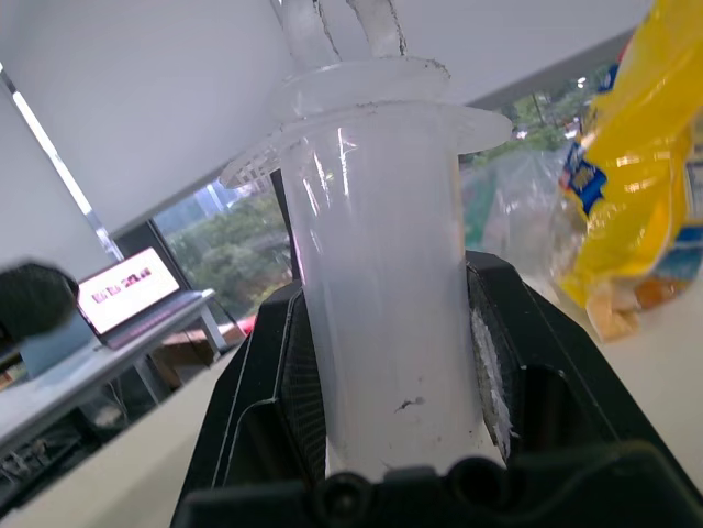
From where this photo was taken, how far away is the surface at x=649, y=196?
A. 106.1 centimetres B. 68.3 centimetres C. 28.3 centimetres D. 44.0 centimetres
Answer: C
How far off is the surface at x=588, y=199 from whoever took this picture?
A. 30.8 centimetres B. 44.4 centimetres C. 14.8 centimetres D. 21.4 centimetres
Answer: A
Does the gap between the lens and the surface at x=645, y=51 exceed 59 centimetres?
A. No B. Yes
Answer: A
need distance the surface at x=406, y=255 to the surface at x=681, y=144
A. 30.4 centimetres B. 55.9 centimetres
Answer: A
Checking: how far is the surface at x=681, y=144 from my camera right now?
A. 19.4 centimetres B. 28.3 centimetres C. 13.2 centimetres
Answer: B
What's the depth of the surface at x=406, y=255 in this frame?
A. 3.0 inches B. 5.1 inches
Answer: A
